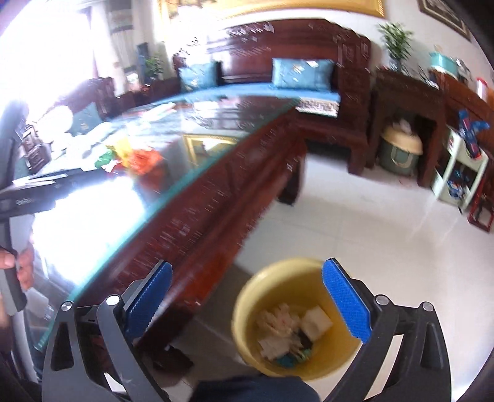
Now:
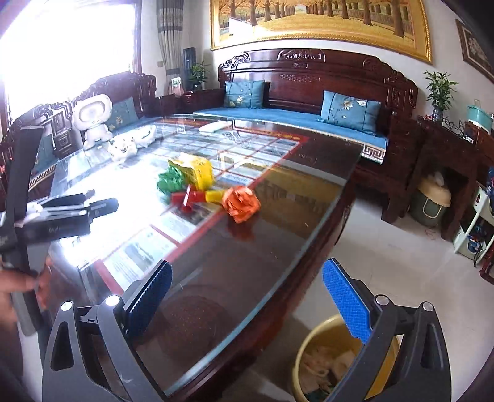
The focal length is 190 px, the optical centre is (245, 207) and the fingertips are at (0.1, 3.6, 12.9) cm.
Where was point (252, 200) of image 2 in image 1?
[150, 154]
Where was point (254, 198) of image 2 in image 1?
[152, 152]
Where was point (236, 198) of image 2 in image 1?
[137, 156]
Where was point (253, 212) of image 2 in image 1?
[154, 165]
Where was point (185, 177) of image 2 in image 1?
[114, 154]
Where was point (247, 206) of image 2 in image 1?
[147, 160]
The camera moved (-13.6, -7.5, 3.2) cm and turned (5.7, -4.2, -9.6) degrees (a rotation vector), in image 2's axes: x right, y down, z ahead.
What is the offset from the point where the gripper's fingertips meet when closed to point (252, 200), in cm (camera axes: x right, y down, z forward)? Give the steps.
In image 1: (150, 154)
Lens distortion: too large to triangulate
Depth ≈ 28.1 cm
Right of the camera = (x - centre x) × depth / focal length = (252 - 245) × 28.1 / 190 = 1.0 cm
Down from the camera = (y - centre y) × depth / focal length = (200 - 207) × 28.1 / 190 = -1.0 cm
From the fingertips = (right, down, depth) - fingertips = (1.0, -1.0, 28.1) - (0.1, 3.6, 12.9) = (0.9, -4.6, 15.2) cm
Between the fingers? no
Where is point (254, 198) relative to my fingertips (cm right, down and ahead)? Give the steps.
In image 1: (152, 152)
Lens distortion: too large to triangulate
Depth ≈ 28.5 cm
Right of the camera = (x - centre x) × depth / focal length = (254 - 245) × 28.5 / 190 = 1.4 cm
Down from the camera = (y - centre y) × depth / focal length = (198 - 207) × 28.5 / 190 = -1.4 cm
From the fingertips = (right, down, depth) - fingertips = (1.4, -1.4, 28.5) - (0.1, 3.6, 12.9) = (1.3, -5.0, 15.6) cm
Between the fingers? no
